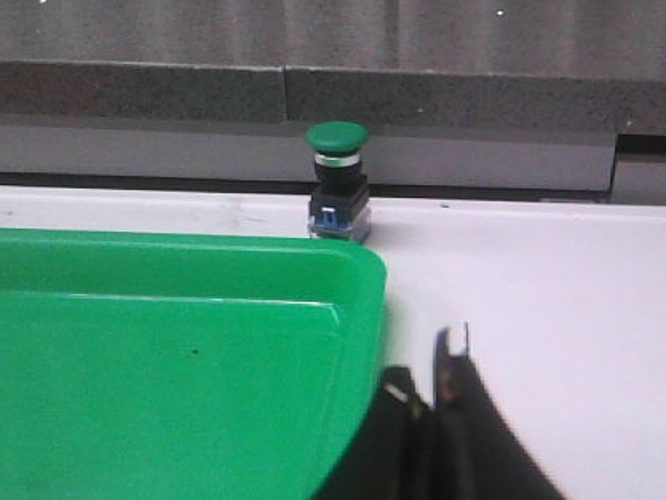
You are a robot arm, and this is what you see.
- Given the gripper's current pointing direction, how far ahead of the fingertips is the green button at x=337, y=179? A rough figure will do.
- 35 cm
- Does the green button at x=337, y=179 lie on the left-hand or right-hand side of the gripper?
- left
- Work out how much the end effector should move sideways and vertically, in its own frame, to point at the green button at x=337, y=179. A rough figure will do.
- left by 5 cm, down by 8 cm
